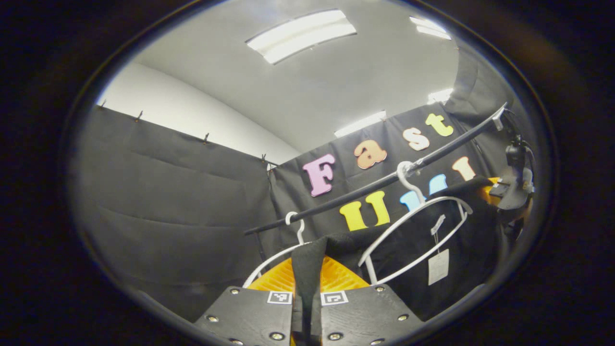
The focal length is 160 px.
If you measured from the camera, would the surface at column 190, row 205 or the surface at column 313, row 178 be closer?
surface at column 190, row 205

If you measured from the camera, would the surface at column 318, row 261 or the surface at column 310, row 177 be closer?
surface at column 318, row 261

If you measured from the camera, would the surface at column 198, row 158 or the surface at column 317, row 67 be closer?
surface at column 198, row 158

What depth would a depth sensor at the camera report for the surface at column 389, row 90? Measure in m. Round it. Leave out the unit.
2.0

